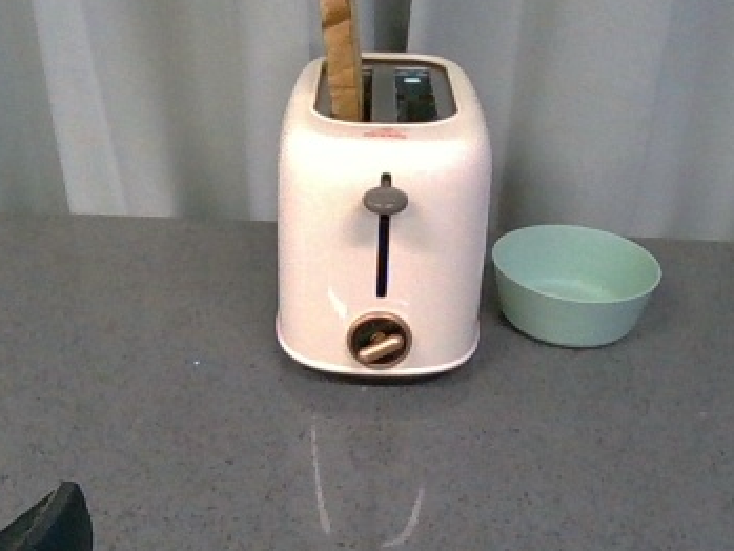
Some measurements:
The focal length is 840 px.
Verify: width of the cream toaster near column 381, row 194 > 6 centimetres? (Y/N)
Y.
Distance from camera: which is greater, the mint-green bowl near column 587, row 308 or the cream toaster near column 381, row 194? Use a full sentence.
From the camera's viewpoint, the farther of the mint-green bowl near column 587, row 308 and the cream toaster near column 381, row 194 is the mint-green bowl.
Roughly how far is the cream toaster near column 381, row 194 from the mint-green bowl near column 587, row 308 in the actual scene? Use a full sentence.
The Euclidean distance from the cream toaster near column 381, row 194 to the mint-green bowl near column 587, row 308 measures 18.9 centimetres.
